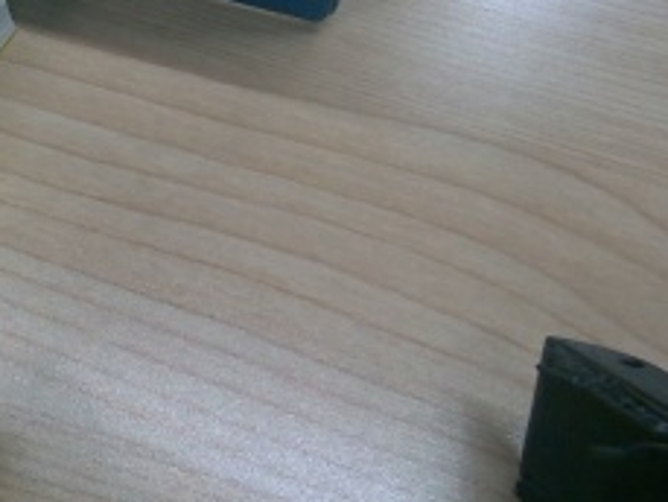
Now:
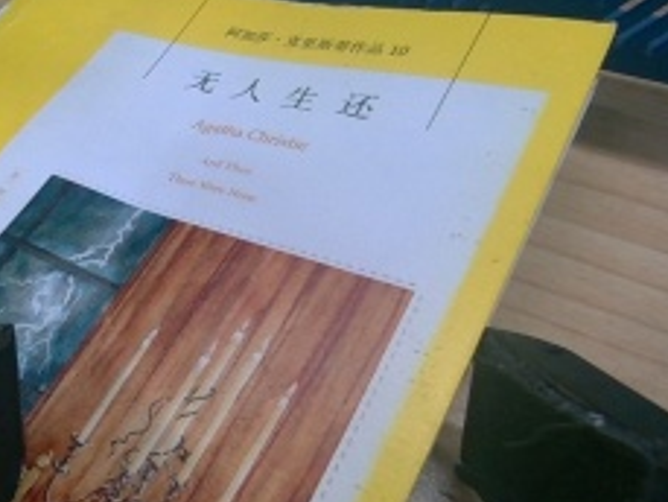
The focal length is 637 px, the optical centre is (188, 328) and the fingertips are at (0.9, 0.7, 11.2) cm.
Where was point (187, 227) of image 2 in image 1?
out of view
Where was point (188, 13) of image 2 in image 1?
out of view
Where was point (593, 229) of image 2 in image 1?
[15, 100]
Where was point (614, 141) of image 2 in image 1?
[57, 22]
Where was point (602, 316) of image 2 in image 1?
[3, 177]
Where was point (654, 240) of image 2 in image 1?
[64, 107]
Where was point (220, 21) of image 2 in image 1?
out of view
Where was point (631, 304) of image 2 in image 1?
[26, 164]
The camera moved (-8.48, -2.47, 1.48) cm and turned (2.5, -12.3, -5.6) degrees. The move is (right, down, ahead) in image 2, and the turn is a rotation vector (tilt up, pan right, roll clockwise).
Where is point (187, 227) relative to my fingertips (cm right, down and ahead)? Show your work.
Same point in image 1: out of view, so can't triangulate
Depth by eye ≈ 11.9 cm
Right of the camera = (x − centre x) × depth / focal length = (187 − 188) × 11.9 / 637 = 0.0 cm
Down from the camera = (y − centre y) × depth / focal length = (227 − 328) × 11.9 / 637 = -1.9 cm
Offset = (right, down, depth) − fingertips = (0.0, -1.9, 11.9) − (0.9, 0.7, 11.2) = (-0.9, -2.6, 0.7) cm
If I closed now, would that point be between the fingertips? no
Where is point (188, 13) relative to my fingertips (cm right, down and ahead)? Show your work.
Same point in image 1: out of view, so can't triangulate
Depth by eye ≈ 15.4 cm
Right of the camera = (x − centre x) × depth / focal length = (188 − 188) × 15.4 / 637 = 0.0 cm
Down from the camera = (y − centre y) × depth / focal length = (13 − 328) × 15.4 / 637 = -7.6 cm
Offset = (right, down, depth) − fingertips = (0.0, -7.6, 15.4) − (0.9, 0.7, 11.2) = (-0.9, -8.3, 4.2) cm
If I closed now, would that point be between the fingertips? no
